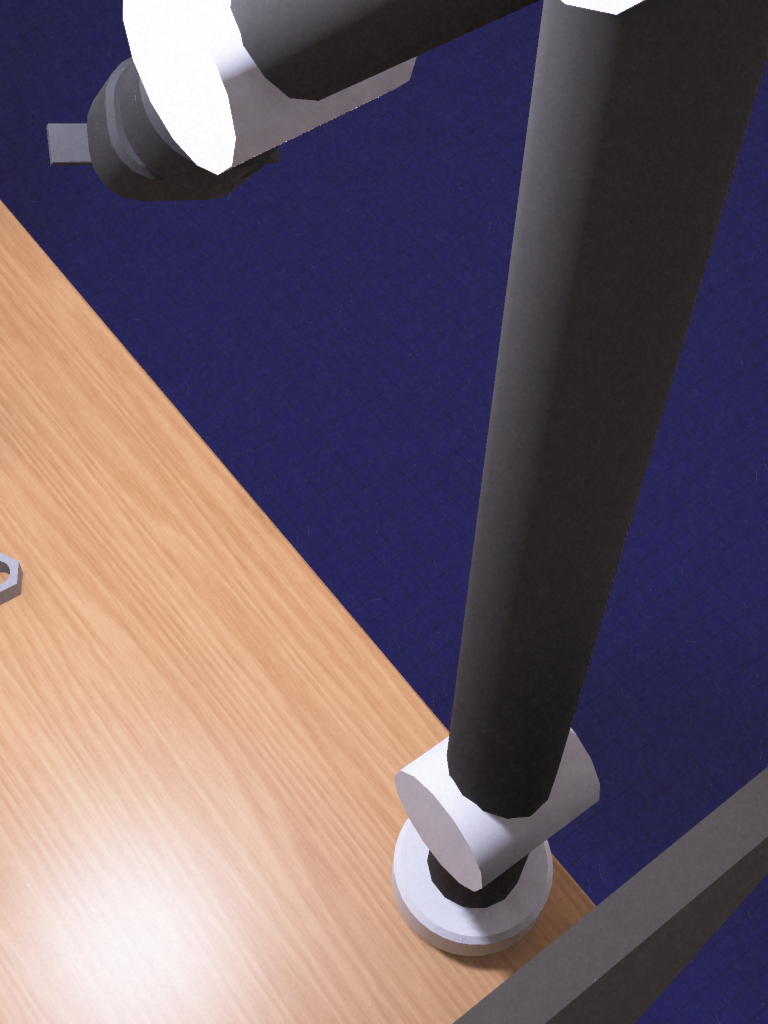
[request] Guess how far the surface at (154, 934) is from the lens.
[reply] 89.7cm.
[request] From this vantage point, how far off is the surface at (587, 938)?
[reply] 51.3cm.
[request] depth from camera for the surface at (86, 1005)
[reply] 87.2cm.
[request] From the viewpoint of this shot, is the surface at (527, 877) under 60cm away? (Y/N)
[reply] N.
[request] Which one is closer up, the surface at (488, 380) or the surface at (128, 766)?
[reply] The surface at (128, 766).
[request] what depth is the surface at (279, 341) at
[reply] 234.5cm.
